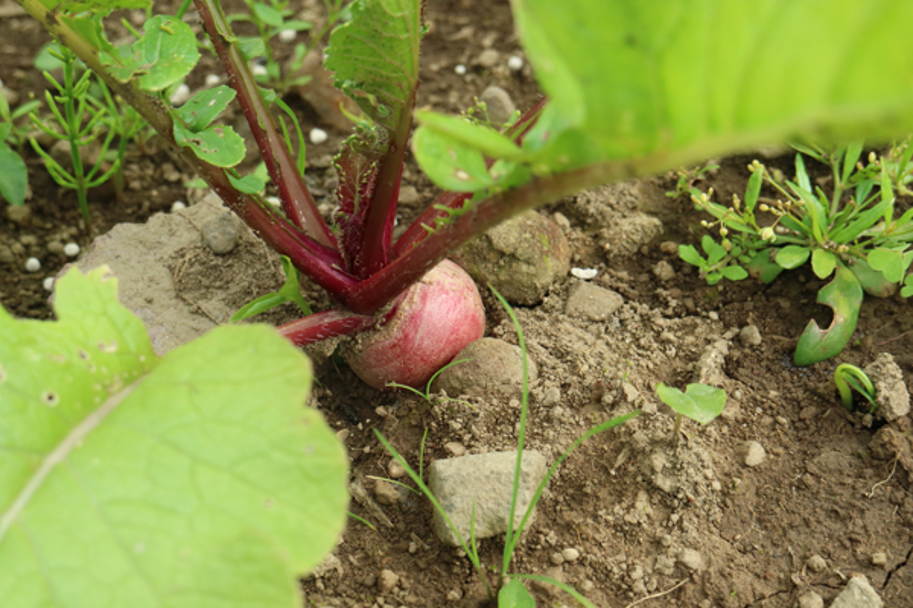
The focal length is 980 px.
distance from camera to the green weed sprout located at (512, 540)? A rough figure will do.
0.33 metres

Report the depth value at the gray stone located at (483, 491). A rough figure will do.
0.35 metres

The insect-damaged leaf located at (840, 323) or pixel (283, 459), which one's closer?
pixel (283, 459)

Say the depth of pixel (248, 420). A rough figure will do.
0.27 metres

How far off is the insect-damaged leaf located at (840, 323) from the gray stone located at (483, 491)? A rough figure will do.
0.16 metres

Find the distance between the turnip root located at (420, 330) and the camera. A rough figure will do.
0.39 metres

Range to pixel (737, 500)? A rough figure will do.
0.36 metres

Checking: how far is pixel (897, 221) from my camera right now? A rough figure will do.
0.40 metres

